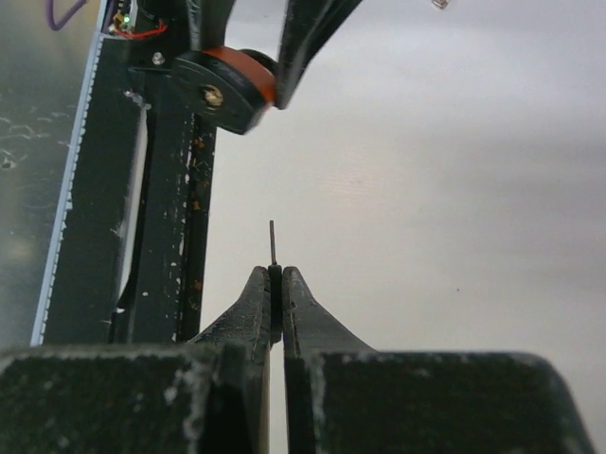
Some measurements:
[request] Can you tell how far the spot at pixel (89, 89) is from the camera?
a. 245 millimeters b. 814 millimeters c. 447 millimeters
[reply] c. 447 millimeters
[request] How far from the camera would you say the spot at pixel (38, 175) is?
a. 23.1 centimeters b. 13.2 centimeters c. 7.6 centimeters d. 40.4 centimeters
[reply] d. 40.4 centimeters
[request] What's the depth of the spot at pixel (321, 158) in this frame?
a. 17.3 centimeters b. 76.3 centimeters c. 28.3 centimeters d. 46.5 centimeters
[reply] d. 46.5 centimeters
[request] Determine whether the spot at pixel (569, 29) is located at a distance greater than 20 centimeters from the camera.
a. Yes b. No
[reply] a. Yes
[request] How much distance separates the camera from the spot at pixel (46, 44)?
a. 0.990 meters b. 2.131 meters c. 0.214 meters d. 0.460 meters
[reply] d. 0.460 meters
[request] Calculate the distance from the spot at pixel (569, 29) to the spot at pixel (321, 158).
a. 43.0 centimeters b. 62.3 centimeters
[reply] a. 43.0 centimeters
